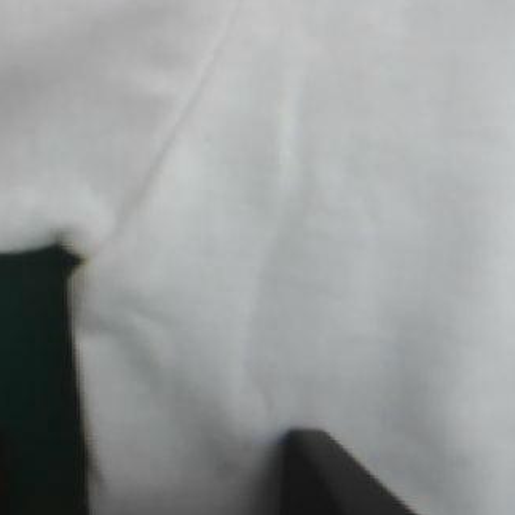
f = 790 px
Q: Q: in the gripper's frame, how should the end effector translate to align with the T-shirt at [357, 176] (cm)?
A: 2.9 centimeters right, 4.6 centimeters up
